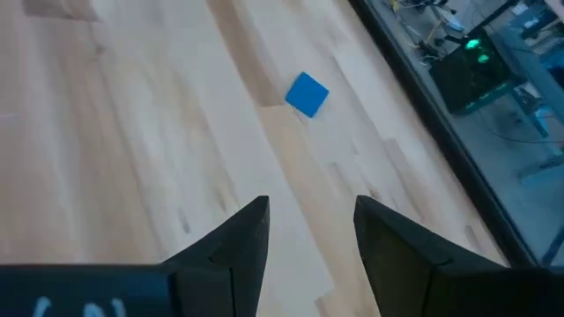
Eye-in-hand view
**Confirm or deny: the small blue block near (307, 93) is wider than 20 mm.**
yes

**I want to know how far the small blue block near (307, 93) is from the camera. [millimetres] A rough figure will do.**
259

